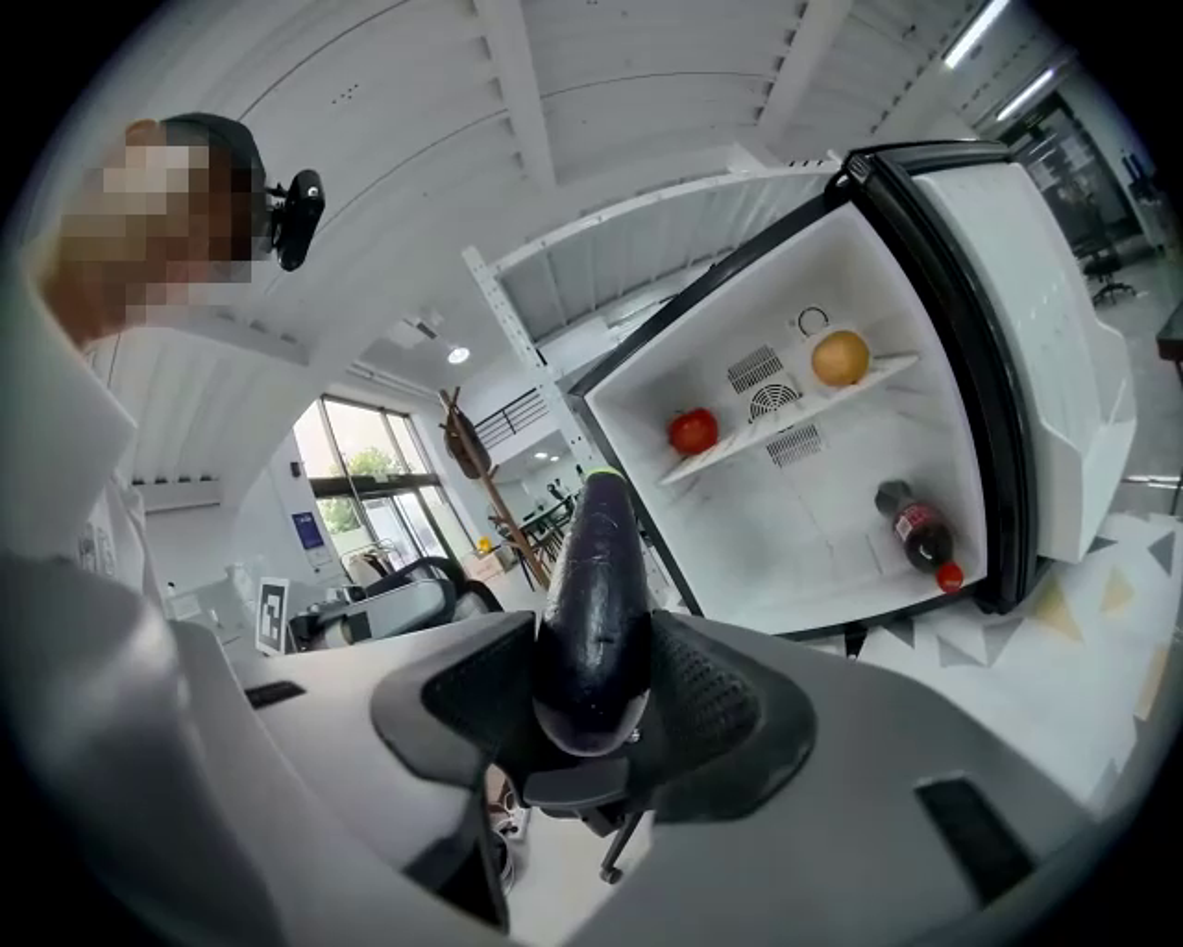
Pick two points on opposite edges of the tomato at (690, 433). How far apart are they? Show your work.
Physical size ≈ 8.2 cm
Edge pixels: (670, 442), (715, 423)
Apparent size = √((715 - 670)² + (442 - 423)²) = 49 px
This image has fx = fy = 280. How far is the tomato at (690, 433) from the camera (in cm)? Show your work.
Depth = focal length · physical size / apparent size = 280 · 8.2 / 49 = 46.9 cm
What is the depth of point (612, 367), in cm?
33.4
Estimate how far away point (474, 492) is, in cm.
589.0
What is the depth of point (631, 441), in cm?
39.4
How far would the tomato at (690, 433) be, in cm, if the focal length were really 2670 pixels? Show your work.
Depth = focal length · physical size / apparent size = 2670 · 8.2 / 49 = 446.8 cm
